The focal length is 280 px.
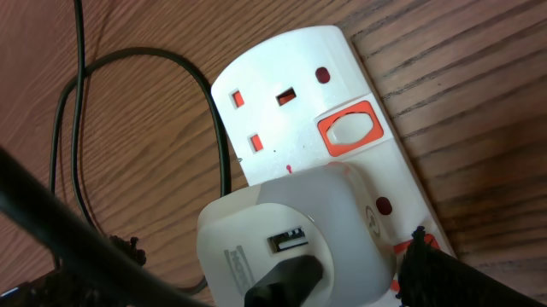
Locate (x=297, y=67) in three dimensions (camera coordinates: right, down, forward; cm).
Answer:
(1.0, -3.4, 11.2)

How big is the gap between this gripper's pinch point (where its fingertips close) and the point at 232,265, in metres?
0.014

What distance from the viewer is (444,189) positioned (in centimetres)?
11.3

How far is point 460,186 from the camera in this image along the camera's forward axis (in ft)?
0.362

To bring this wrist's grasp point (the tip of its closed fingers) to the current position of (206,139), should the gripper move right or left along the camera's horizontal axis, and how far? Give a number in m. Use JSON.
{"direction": "left", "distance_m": 0.040}

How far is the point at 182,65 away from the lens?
17.2 centimetres

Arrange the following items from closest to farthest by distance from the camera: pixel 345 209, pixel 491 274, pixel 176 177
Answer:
pixel 345 209 < pixel 491 274 < pixel 176 177

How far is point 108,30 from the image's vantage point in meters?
0.210

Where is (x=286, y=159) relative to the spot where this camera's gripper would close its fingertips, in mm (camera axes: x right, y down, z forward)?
(7, -32, 23)

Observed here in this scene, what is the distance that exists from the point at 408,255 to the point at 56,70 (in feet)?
1.020

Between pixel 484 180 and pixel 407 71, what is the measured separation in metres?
0.052

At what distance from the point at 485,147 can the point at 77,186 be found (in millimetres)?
292

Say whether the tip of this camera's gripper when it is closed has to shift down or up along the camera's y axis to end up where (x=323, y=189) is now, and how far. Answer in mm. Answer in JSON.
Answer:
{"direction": "up", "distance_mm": 24}

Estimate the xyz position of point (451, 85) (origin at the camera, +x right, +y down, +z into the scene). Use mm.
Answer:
(71, -26, 109)

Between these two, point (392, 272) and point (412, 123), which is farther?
point (412, 123)

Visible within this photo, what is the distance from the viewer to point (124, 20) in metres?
0.201

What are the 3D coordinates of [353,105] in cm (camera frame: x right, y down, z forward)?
(3.2, -1.8, 10.7)

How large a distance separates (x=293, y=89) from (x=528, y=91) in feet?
0.276

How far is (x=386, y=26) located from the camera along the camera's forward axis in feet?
0.387

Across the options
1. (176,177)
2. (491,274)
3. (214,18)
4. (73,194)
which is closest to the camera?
(491,274)

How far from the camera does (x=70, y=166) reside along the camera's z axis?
25.6 cm

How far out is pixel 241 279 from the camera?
94 mm

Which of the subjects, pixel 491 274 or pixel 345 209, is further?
pixel 491 274

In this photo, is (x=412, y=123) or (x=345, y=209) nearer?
(x=345, y=209)

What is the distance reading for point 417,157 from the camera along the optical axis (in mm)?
117

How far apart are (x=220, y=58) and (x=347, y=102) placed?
0.089 metres

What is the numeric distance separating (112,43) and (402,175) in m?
0.220
